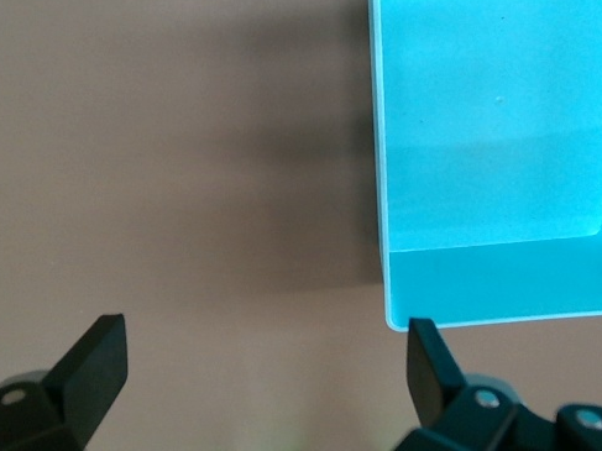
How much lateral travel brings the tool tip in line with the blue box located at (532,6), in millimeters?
201 mm right or so.
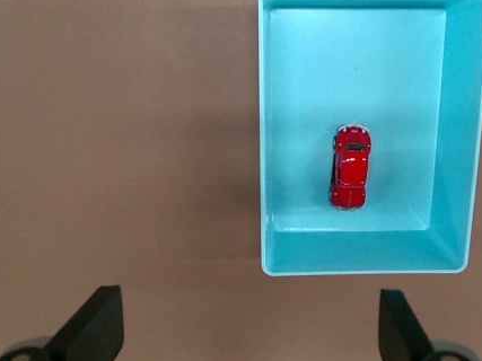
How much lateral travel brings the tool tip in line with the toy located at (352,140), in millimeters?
99 mm right or so.
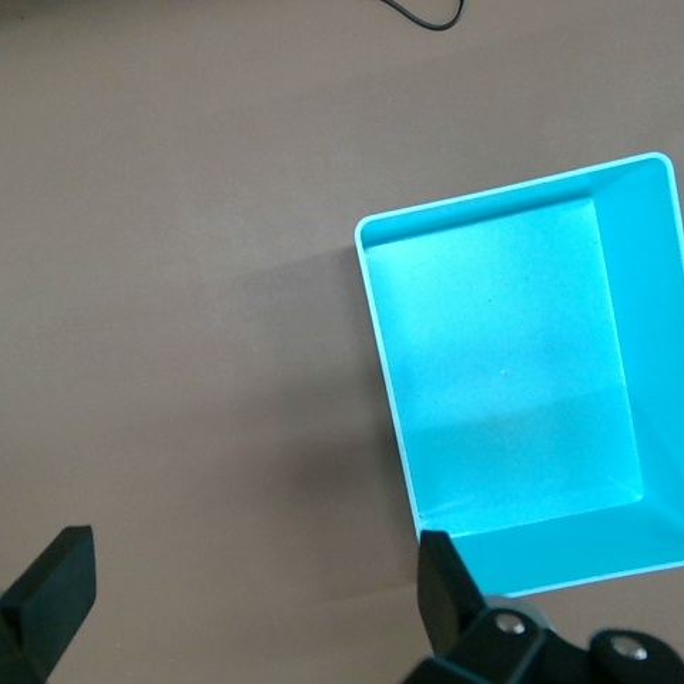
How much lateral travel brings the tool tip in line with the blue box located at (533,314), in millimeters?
235 mm right or so.
